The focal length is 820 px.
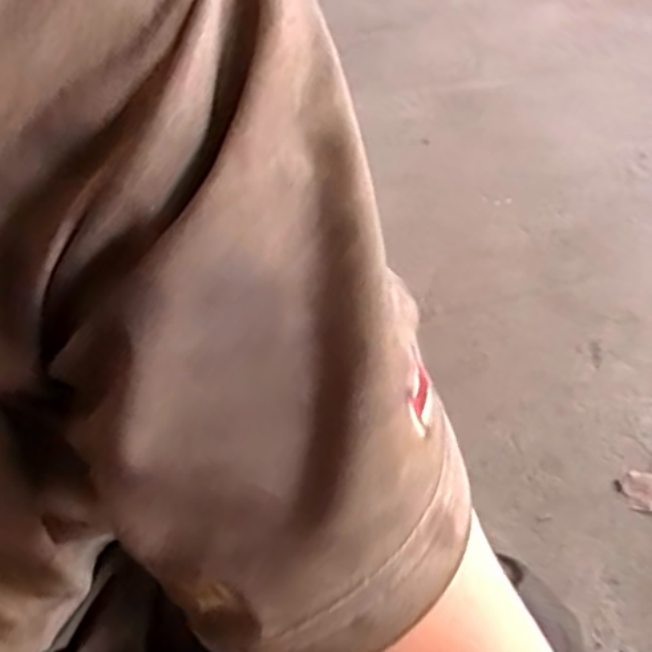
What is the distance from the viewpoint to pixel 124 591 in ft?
1.212

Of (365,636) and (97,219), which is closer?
(97,219)

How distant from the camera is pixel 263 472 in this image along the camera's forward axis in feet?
0.599

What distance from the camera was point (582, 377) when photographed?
82.9 cm

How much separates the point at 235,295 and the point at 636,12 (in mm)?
1241

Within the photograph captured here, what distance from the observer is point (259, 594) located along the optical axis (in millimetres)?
185

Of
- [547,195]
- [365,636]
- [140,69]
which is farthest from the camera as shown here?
[547,195]

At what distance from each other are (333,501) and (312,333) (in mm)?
37

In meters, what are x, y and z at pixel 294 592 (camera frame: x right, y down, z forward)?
(-0.006, 0.059, 0.184)

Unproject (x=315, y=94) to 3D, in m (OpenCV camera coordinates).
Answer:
(-0.002, -0.052, 0.187)

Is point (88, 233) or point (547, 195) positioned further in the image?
point (547, 195)

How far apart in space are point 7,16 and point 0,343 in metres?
0.068

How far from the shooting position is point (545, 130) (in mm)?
1091

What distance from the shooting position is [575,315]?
88.2cm

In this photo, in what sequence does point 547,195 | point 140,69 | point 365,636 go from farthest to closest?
point 547,195 > point 365,636 > point 140,69

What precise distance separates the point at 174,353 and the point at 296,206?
0.042 m

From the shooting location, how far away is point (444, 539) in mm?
199

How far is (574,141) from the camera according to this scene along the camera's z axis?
3.481 feet

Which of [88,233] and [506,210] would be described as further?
[506,210]

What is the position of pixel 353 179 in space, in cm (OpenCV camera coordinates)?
(0.7, -3.3, 18.8)

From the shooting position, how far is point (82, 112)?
0.554 ft

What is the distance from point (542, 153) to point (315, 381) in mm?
947

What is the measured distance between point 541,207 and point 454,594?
849 millimetres
